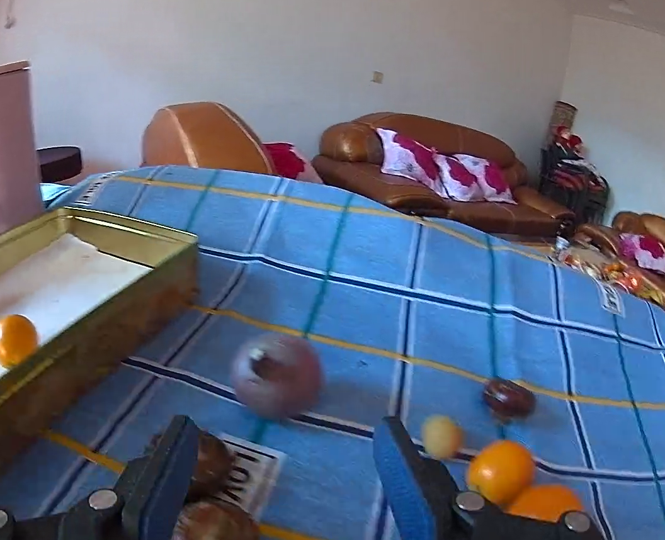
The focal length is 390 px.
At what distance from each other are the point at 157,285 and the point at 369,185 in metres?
1.982

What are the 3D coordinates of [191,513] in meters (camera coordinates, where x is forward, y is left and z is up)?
(0.128, 0.056, -0.100)

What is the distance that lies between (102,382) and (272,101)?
2.488 m

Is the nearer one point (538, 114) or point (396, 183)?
point (396, 183)

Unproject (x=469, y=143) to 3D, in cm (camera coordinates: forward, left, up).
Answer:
(288.2, -111.6, 103.6)

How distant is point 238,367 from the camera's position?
0.654ft

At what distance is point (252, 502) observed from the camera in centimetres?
15.8

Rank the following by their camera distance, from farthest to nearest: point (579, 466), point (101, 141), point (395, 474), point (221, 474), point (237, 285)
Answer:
point (101, 141), point (237, 285), point (579, 466), point (221, 474), point (395, 474)

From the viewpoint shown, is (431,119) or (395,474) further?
(431,119)

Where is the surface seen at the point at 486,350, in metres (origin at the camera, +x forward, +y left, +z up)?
(0.300, -0.130, -0.063)

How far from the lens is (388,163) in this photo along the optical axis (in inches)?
91.47

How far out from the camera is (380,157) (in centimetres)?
238.7

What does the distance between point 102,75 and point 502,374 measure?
96.95 inches

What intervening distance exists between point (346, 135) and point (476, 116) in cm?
145.3

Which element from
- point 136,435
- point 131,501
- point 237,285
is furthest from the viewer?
point 237,285

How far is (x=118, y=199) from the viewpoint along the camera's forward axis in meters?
0.393

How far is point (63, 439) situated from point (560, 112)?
471.7 cm

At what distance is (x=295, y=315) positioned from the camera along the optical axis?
30.4cm

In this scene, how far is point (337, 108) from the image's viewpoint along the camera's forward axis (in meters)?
2.593

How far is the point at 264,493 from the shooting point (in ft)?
0.536

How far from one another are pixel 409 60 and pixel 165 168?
2790 mm

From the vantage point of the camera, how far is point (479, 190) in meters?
2.531

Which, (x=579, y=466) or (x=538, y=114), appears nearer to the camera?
(x=579, y=466)
